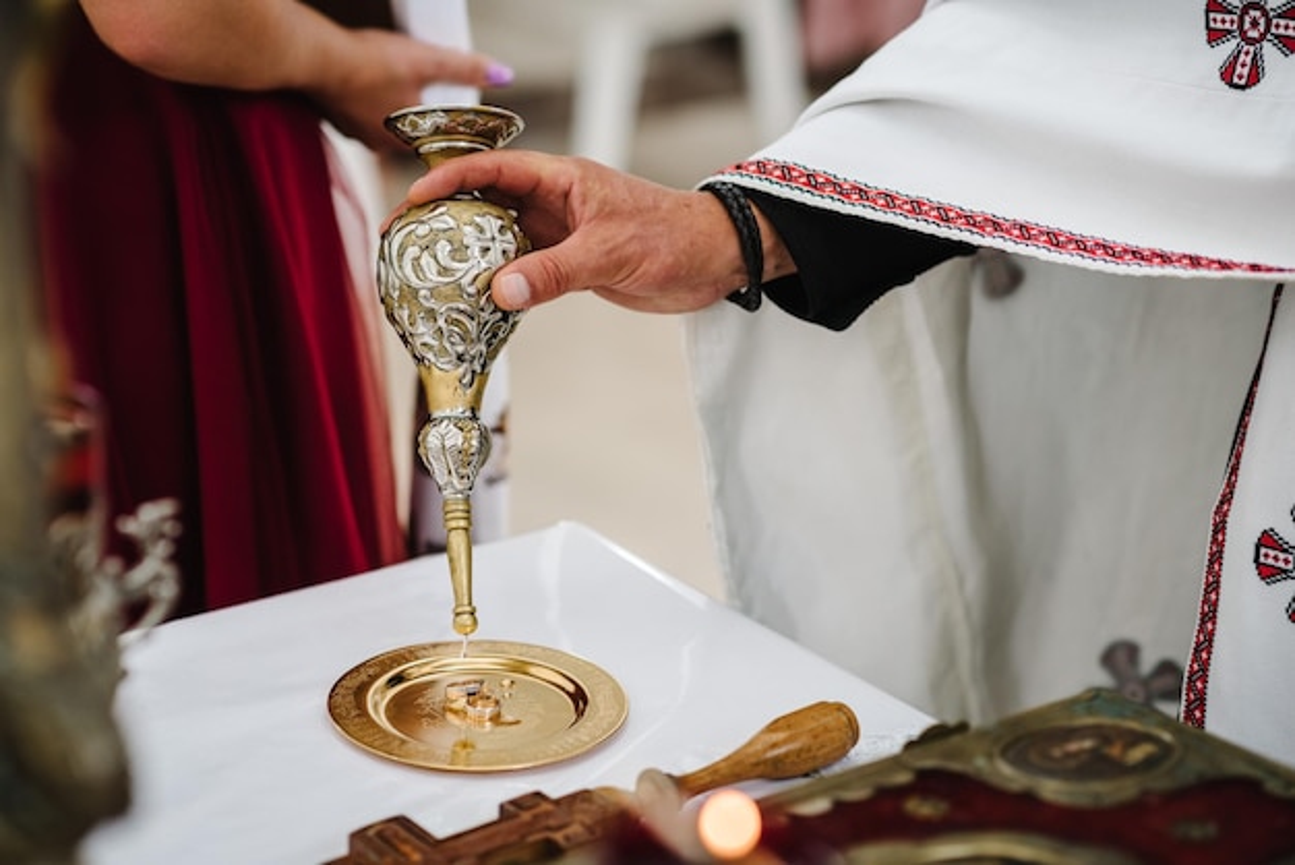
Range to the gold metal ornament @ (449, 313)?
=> 110.5 centimeters
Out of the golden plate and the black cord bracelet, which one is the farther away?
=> the black cord bracelet
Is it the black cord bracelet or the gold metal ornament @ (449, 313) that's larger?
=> the gold metal ornament
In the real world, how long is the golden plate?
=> 14.9 centimeters
